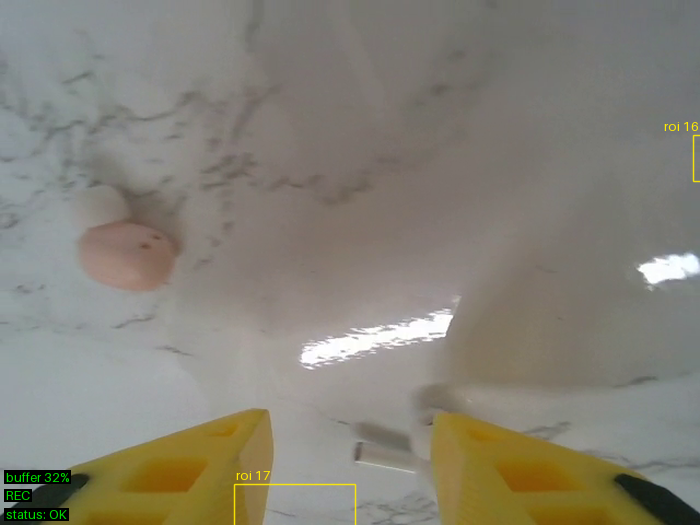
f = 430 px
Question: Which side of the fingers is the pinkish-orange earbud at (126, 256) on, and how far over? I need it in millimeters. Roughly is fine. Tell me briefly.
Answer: Maybe 50 mm left.

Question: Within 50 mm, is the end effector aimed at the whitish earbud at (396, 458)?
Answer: Yes.

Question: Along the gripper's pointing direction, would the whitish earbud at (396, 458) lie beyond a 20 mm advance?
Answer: No.

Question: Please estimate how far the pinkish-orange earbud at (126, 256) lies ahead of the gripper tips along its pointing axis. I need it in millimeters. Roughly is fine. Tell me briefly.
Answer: 16 mm in the pointing direction.

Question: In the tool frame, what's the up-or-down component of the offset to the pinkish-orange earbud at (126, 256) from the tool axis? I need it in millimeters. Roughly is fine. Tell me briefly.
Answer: Just 33 mm up.

